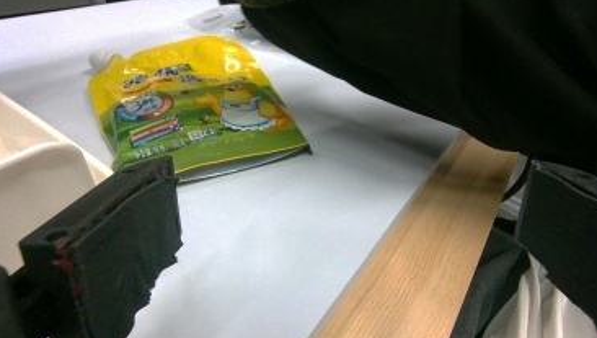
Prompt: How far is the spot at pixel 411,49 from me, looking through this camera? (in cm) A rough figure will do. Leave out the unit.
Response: 19

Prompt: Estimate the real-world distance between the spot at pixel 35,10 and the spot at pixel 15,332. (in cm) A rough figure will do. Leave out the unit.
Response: 195

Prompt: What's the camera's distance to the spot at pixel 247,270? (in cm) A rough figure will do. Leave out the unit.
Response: 19

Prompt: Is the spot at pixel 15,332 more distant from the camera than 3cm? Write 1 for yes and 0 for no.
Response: 1

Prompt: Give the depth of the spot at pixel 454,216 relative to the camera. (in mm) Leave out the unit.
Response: 265

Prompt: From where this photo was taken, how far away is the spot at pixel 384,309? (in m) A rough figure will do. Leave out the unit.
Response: 0.20

